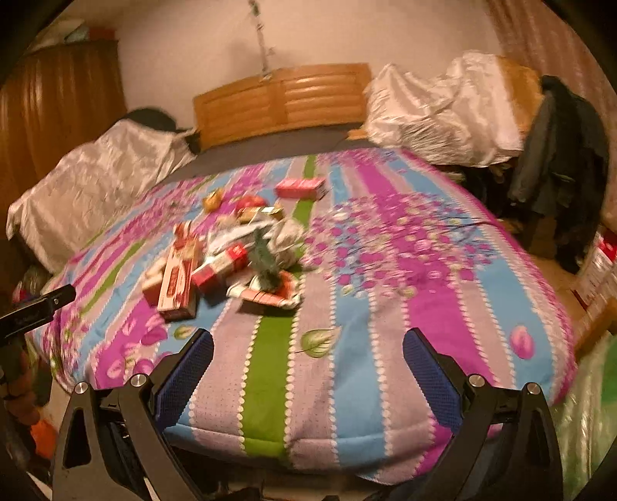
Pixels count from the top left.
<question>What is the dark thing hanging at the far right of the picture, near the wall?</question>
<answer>It looks like a dark jacket or other piece of clothing.</answer>
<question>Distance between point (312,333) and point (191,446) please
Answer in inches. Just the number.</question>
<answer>7.9</answer>
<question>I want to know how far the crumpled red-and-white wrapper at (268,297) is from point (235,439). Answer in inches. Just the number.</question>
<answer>6.8</answer>
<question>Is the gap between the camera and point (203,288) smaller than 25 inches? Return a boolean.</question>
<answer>true</answer>
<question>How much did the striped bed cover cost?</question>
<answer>The photo can't show that.</answer>
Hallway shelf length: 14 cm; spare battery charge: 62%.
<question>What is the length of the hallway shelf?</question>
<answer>14 cm</answer>
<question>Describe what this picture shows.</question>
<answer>A gripper with two dark padded fingers faces a bed with a colorful striped cover, where boxes and wrappers are piled together, with covered items and furniture around the room.</answer>
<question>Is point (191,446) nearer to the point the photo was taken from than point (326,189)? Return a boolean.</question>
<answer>true</answer>
